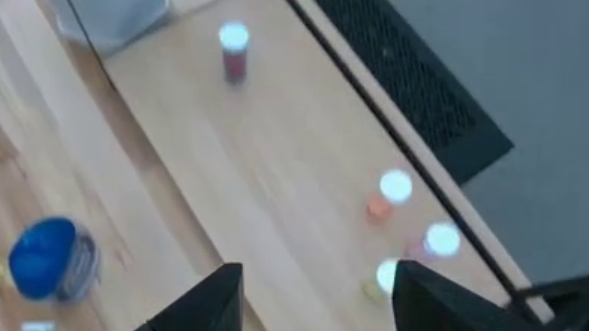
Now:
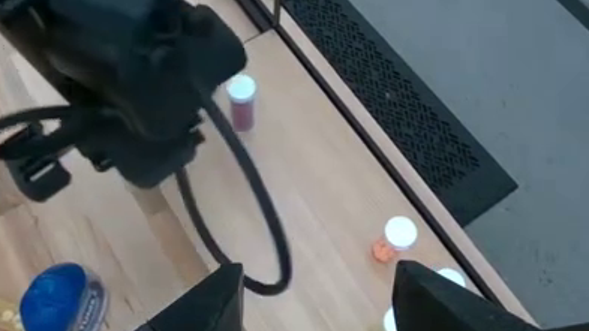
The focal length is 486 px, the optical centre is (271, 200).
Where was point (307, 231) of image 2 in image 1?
[301, 186]
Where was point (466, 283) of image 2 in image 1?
[461, 242]
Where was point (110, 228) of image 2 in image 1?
[100, 183]
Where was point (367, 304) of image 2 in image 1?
[360, 259]
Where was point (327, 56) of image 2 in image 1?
[323, 10]
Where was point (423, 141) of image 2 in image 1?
[419, 99]
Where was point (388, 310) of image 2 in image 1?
[381, 265]
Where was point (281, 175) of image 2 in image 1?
[274, 129]
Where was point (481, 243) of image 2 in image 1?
[474, 204]
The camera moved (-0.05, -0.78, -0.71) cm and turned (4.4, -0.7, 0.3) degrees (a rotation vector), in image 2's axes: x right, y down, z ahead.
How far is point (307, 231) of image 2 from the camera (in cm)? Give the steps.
Same point in image 1: (301, 186)
Lens distortion: small
Corrected for the turn = (301, 186) rotated by (-4.4, 0.7, -0.3) degrees = (307, 223)
Parallax in y = 223 - 231 = -8 px, too small to triangulate
Depth by eye: about 45.7 cm
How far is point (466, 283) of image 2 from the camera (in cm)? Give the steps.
Same point in image 1: (461, 242)
Lens distortion: small
Corrected for the turn = (461, 242) rotated by (-4.4, 0.7, -0.3) degrees = (470, 279)
Parallax in x = 470 - 466 = 4 px, too small to triangulate
Depth by eye: about 46.4 cm
